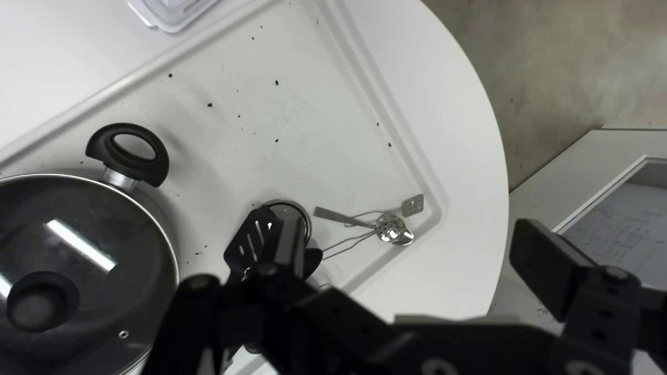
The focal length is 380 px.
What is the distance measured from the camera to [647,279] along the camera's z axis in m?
1.106

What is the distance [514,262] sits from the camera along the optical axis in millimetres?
159

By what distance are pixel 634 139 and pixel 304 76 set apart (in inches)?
63.35

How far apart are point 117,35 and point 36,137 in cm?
15.7

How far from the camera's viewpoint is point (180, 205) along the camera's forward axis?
0.525 metres

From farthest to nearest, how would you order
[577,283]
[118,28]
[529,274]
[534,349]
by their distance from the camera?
[118,28]
[529,274]
[577,283]
[534,349]

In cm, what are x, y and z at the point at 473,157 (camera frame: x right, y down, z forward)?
(23.9, -5.6, 66.0)

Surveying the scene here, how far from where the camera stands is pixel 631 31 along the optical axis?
1761 millimetres

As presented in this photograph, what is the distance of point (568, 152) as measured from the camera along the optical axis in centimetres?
172.5

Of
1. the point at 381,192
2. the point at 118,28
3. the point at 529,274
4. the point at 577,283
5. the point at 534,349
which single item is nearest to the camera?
the point at 534,349

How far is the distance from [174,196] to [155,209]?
51 millimetres

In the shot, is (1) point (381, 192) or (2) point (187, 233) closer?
(2) point (187, 233)

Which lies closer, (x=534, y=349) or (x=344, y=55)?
(x=534, y=349)

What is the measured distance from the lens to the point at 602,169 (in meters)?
1.494

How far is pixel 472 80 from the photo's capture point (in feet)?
2.091

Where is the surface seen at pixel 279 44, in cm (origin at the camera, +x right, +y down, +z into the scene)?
(-7.8, -20.0, 52.9)

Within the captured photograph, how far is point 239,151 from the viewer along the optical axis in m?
0.537

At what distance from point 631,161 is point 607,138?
0.844 feet

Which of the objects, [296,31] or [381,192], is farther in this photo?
[381,192]

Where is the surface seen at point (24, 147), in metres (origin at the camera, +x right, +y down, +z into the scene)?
(-0.372, -0.050, 0.458)

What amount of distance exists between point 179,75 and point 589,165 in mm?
1632

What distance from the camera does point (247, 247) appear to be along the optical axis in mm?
537

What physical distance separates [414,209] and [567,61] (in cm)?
147.8
